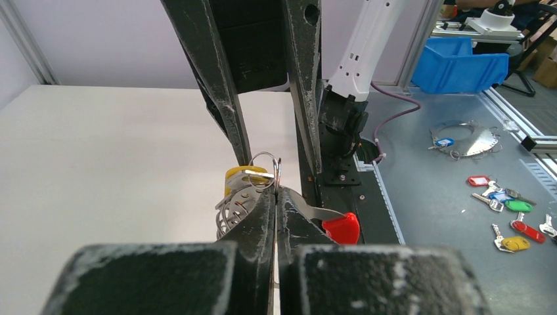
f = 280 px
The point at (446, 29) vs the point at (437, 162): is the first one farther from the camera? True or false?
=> True
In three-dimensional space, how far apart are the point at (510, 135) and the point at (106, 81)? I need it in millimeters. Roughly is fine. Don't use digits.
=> One thousand ninety millimetres
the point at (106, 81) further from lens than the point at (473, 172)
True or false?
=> True
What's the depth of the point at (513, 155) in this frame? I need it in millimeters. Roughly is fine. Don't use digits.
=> Six hundred thirty-four millimetres
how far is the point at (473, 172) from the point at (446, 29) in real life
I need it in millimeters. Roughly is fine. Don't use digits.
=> Eight hundred sixty-two millimetres
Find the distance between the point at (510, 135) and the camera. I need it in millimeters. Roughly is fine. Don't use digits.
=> Six hundred eighty-six millimetres
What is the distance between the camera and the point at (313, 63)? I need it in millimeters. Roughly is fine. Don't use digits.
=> One hundred forty-three millimetres
